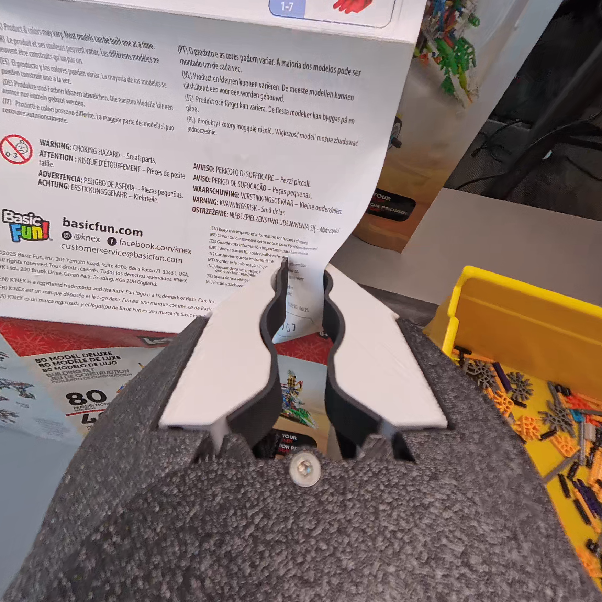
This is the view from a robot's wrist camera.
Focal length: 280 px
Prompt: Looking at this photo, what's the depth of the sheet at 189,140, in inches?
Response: 5.1

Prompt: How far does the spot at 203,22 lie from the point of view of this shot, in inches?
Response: 4.5

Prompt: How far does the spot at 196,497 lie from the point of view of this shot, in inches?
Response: 1.9

